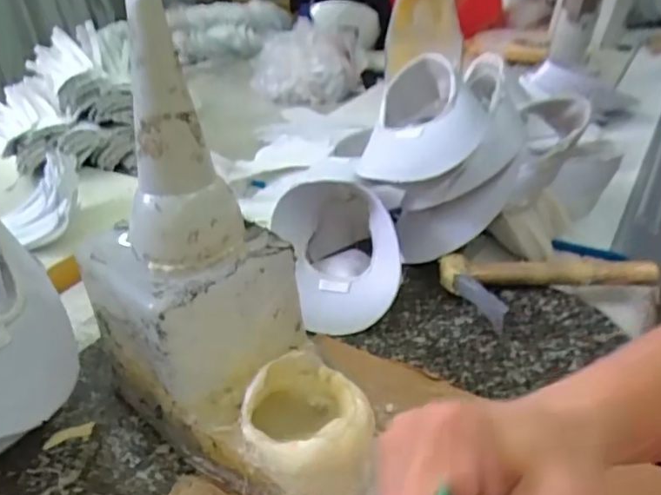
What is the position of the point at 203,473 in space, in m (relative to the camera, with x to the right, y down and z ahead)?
(-0.079, 0.140, 0.349)

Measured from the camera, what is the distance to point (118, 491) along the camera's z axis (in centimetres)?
34.8

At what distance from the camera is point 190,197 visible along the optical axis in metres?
0.326

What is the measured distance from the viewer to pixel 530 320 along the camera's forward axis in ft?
1.565

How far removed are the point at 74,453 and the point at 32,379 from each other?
6.1 centimetres

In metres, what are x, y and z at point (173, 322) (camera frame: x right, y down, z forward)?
(-0.086, 0.041, 0.311)

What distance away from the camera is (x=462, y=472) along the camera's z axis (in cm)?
17.0

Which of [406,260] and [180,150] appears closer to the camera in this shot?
[180,150]

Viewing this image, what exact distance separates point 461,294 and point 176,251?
0.861 ft

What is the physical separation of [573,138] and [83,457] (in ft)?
1.679

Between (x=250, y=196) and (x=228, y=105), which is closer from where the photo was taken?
(x=250, y=196)

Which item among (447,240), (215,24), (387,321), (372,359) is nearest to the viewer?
(372,359)

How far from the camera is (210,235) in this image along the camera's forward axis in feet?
1.101

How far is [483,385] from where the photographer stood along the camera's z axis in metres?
0.413

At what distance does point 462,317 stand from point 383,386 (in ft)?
0.377

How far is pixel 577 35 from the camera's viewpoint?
1.073m

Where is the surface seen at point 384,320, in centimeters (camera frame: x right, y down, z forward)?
(4.5, 6.1, 47.7)

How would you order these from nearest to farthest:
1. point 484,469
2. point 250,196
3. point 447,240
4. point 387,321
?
point 484,469 → point 387,321 → point 447,240 → point 250,196

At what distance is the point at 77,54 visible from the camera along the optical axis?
924 mm

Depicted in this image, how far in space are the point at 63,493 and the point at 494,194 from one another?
411 millimetres

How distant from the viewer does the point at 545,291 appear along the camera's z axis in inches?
20.03

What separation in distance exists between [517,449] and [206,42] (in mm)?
2001
